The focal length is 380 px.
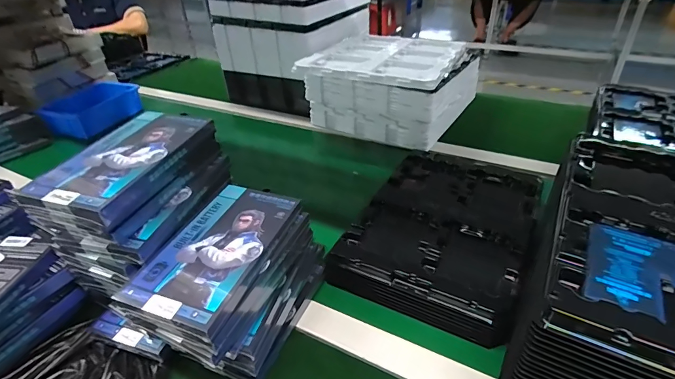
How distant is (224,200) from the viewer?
415 millimetres

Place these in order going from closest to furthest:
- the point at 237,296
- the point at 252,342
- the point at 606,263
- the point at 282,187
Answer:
the point at 606,263, the point at 237,296, the point at 252,342, the point at 282,187

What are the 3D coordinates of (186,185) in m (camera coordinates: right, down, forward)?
(-0.163, -0.004, 0.407)

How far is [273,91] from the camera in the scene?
0.948m

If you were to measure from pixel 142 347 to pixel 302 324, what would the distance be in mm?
170

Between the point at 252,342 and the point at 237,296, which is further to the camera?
the point at 252,342

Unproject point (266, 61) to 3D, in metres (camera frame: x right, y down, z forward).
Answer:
(-0.169, -0.307, 0.901)

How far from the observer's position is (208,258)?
34.3cm

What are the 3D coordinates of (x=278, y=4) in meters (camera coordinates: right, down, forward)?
(-0.126, -0.400, 0.814)

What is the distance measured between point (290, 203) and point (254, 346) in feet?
0.469

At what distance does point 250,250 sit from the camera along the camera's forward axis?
1.142ft

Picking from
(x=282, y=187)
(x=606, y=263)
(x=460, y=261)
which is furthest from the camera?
(x=282, y=187)

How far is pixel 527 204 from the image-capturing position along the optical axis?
0.524 metres

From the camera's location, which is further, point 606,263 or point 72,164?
point 72,164

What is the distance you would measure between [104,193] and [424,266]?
1.109 feet

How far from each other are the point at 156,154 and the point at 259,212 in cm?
11.5

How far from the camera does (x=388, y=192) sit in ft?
1.833

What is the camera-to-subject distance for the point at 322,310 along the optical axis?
1.518 feet

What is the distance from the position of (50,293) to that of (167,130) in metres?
0.204

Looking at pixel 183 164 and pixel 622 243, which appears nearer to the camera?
pixel 622 243

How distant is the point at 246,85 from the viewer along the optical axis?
3.193 ft

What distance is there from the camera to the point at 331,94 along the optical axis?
78.9 cm

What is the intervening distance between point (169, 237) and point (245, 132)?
657 mm
